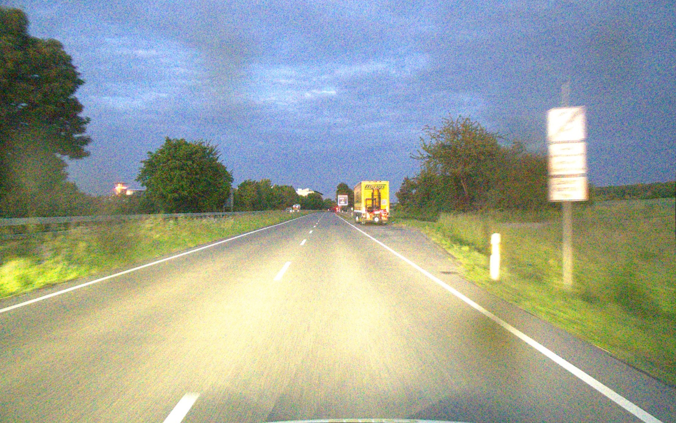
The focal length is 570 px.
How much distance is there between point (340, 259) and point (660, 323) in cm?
1064

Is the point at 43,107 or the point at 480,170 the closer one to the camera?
the point at 43,107

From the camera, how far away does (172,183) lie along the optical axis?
7660cm

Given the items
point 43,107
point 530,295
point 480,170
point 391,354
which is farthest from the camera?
point 480,170

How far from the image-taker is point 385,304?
30.5ft

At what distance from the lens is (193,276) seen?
12.7 metres

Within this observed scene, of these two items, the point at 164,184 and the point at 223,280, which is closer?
the point at 223,280

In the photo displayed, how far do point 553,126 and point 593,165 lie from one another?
1349 millimetres

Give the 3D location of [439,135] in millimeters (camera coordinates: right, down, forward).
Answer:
(9365, -6740, 55204)

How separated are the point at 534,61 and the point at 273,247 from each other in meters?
14.2

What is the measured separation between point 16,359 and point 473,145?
51239 millimetres

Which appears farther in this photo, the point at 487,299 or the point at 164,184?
the point at 164,184

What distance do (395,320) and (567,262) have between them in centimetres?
633

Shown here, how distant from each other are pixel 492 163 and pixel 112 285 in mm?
48152

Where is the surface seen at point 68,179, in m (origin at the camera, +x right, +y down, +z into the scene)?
(-19.18, -1.87, 39.70)

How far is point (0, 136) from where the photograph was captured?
3577 cm

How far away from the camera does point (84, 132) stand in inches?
1506

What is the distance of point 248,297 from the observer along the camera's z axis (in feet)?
32.4

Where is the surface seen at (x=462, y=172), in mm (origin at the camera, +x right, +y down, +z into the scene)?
(11003, -3122, 52644)

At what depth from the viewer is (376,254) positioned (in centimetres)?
1942

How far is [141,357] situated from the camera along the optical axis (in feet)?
19.4

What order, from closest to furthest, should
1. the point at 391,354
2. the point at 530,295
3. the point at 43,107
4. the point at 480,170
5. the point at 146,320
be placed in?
the point at 391,354 < the point at 146,320 < the point at 530,295 < the point at 43,107 < the point at 480,170

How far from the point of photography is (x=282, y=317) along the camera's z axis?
322 inches
